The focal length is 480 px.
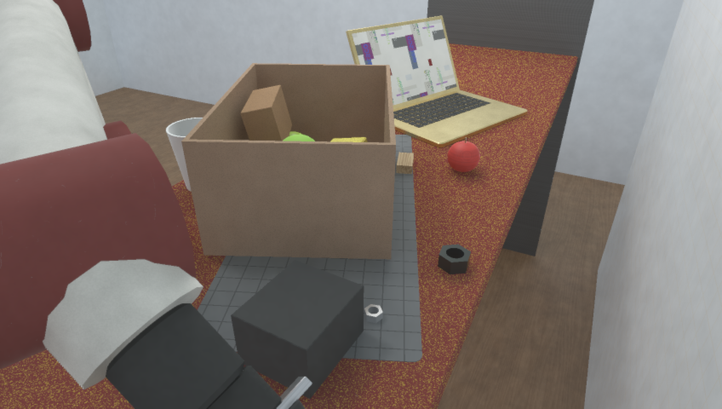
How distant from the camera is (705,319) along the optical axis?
0.616 m

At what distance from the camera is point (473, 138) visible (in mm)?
1038

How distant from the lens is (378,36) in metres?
1.138

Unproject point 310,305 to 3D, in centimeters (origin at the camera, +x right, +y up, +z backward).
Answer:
(-5.1, -10.1, -48.2)

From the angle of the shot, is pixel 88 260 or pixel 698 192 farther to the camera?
pixel 698 192

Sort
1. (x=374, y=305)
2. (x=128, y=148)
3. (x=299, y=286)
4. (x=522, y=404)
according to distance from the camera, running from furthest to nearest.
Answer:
(x=522, y=404) > (x=374, y=305) > (x=299, y=286) > (x=128, y=148)

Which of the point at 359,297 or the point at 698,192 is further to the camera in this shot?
the point at 698,192

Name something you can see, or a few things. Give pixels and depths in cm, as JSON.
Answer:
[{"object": "nut", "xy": [454, 259], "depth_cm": 62.8}, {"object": "laptop", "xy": [426, 82], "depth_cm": 123.1}, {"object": "block", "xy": [404, 163], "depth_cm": 88.9}]

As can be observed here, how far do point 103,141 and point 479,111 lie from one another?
3.286 feet

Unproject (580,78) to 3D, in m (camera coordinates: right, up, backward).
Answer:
(1.177, 0.674, -2.575)

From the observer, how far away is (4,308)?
21.6 cm

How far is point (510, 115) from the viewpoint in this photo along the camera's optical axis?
44.49 inches

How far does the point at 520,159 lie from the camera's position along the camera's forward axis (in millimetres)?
945

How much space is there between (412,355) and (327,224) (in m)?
0.208

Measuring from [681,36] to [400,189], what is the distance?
1106 mm

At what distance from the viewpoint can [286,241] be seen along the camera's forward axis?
65.1 centimetres

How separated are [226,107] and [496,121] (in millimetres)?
633

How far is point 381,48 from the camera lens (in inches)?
44.98
